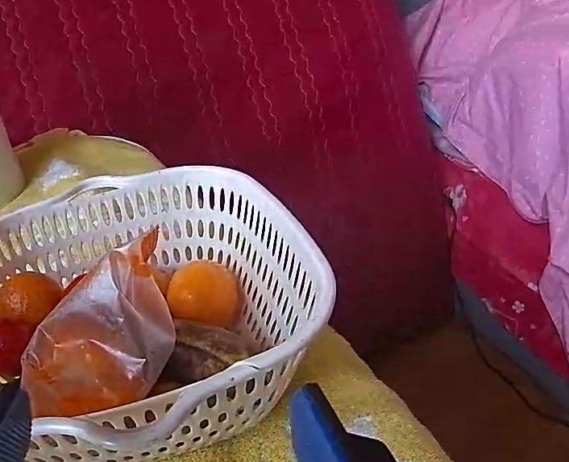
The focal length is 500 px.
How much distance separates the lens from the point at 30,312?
0.21 m

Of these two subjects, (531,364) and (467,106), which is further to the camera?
(467,106)

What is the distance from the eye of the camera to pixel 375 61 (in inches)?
40.45

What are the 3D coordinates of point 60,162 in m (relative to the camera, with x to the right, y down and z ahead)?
(-0.232, -0.076, 0.480)

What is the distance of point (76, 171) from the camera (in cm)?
45.7

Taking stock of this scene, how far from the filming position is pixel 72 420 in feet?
0.41

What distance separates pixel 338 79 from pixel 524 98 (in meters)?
0.40

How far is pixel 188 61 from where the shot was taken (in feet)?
2.87

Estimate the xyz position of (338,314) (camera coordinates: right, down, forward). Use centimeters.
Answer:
(12.3, 18.2, 109.4)

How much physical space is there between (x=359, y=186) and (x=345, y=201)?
0.05 meters

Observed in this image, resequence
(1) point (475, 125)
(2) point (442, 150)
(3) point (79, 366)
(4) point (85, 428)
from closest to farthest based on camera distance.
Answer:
(4) point (85, 428)
(3) point (79, 366)
(1) point (475, 125)
(2) point (442, 150)

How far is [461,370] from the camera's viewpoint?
1.09m

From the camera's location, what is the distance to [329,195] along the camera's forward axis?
103.0cm

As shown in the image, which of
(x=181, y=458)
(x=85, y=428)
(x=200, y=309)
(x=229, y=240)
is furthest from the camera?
(x=229, y=240)

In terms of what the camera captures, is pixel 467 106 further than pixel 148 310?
Yes

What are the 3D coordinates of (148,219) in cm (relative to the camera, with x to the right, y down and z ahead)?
(-7.7, -0.7, 27.6)

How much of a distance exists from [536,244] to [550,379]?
0.934ft

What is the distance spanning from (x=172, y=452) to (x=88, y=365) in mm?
52

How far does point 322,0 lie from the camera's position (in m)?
0.96

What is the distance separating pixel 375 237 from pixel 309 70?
385 millimetres

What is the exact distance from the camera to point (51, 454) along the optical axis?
0.15m

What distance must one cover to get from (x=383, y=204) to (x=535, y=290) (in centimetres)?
38.6

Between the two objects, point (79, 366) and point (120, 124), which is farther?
point (120, 124)
